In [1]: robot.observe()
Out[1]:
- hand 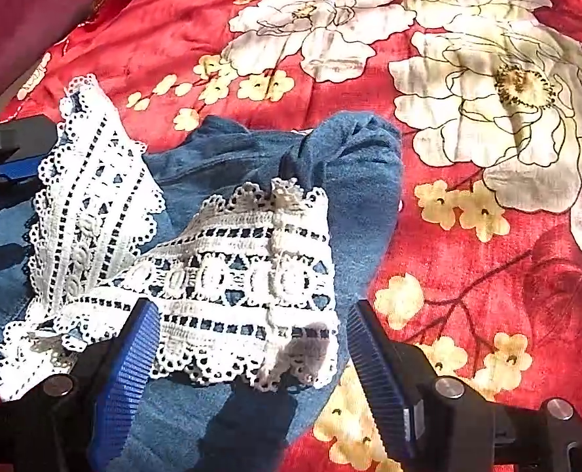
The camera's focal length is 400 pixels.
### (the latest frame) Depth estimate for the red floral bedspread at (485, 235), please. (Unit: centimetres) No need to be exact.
17

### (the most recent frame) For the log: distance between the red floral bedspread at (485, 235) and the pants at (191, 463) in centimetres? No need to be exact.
16

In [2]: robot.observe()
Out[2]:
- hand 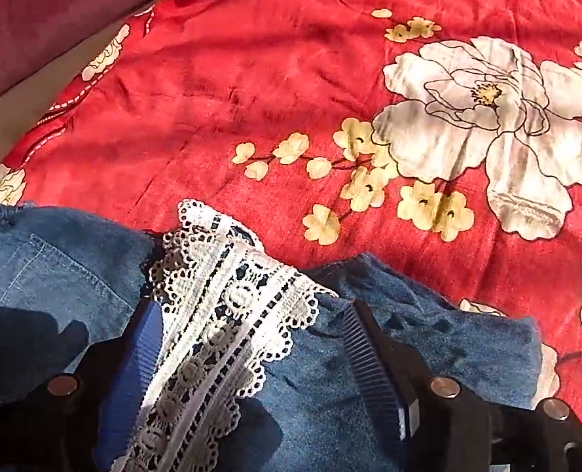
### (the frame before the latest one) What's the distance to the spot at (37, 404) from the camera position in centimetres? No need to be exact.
7

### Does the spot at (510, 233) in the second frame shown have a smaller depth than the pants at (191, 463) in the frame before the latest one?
no

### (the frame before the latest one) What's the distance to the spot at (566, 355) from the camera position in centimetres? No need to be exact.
13

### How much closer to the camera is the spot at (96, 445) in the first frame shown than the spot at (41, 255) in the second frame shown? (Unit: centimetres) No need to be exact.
15

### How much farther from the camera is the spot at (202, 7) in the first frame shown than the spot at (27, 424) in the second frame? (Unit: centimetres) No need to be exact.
31

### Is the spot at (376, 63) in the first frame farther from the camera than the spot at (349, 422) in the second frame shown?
yes

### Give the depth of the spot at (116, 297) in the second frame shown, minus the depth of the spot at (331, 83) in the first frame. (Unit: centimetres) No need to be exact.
-5

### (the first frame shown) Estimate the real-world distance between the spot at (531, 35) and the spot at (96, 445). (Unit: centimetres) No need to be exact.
32

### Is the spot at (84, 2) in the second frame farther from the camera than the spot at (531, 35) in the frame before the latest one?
yes

